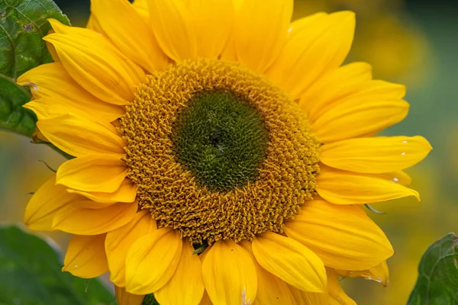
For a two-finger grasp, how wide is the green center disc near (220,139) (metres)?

To grasp the green center disc near (220,139), the gripper must open about 0.045 m.

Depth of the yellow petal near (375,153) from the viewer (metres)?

The range from the camera to the yellow petal near (375,153) is 0.420 m.

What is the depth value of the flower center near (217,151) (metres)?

The distance from the camera to the flower center near (217,151) is 0.411 m.

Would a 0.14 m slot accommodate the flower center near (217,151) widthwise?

yes

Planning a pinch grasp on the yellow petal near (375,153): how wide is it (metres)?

To fit around the yellow petal near (375,153), the fingers should spread 0.016 m.

